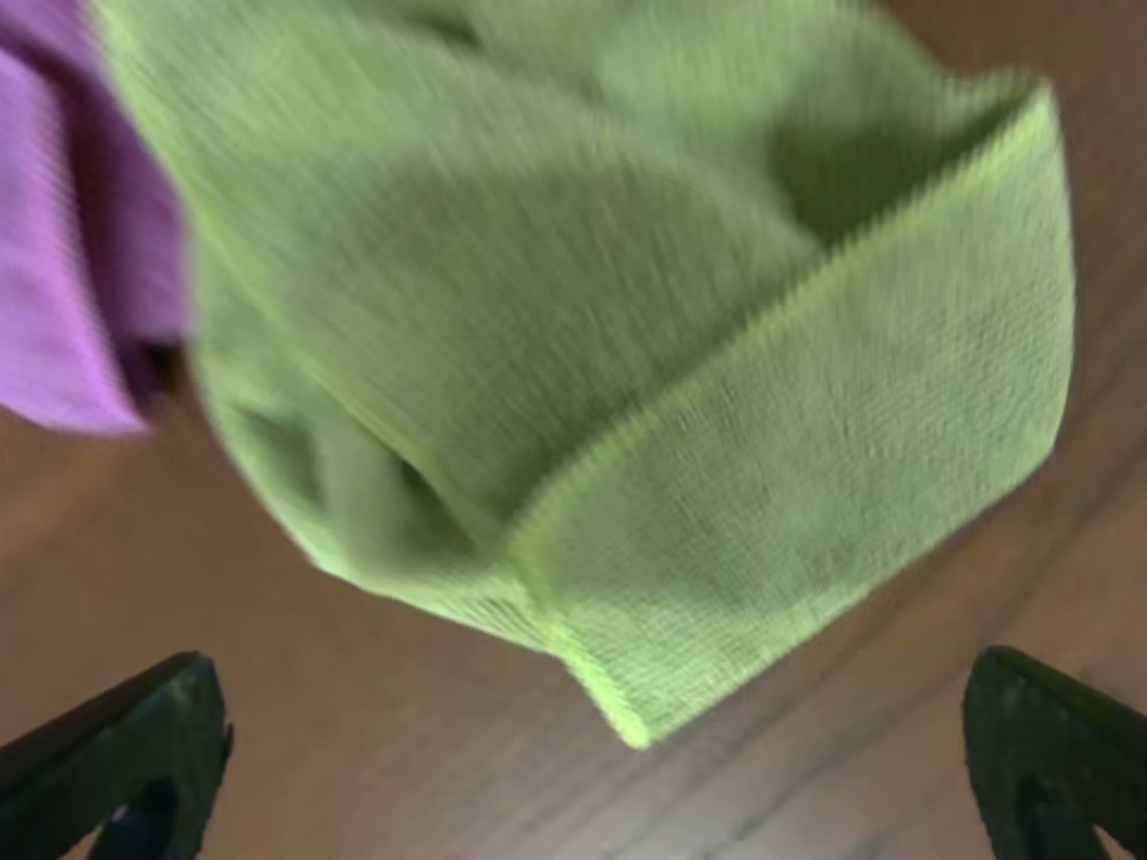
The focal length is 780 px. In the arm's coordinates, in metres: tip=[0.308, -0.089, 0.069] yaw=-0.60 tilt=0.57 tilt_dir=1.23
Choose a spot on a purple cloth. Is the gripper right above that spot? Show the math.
Purple cloth: pixel (29, 213)
Going straight down, the gripper lands at: (625, 647)
Gap right in the image ≈ -0.116 m
Gap up in the image ≈ 0.082 m
Image right, in the arm's axes = (cos(yaw), sin(yaw)) = (cos(-0.60), sin(-0.60)) = (0.825, -0.565)
Image up, in the arm's axes = (-sin(yaw), cos(yaw)) = (0.565, 0.825)
Move = gap right × image right + gap up × image up = -0.116 × (0.825, -0.565) + 0.082 × (0.565, 0.825) = (-0.049, 0.133) m
Target = tip + move = (0.308, -0.089) + (-0.049, 0.133) = (0.259, 0.044) m
Length of the move = √((-0.049)² + 0.133²) = 0.142 m
Lined up (within 0.02 m)? 0.142 ≥ 0.02, so no
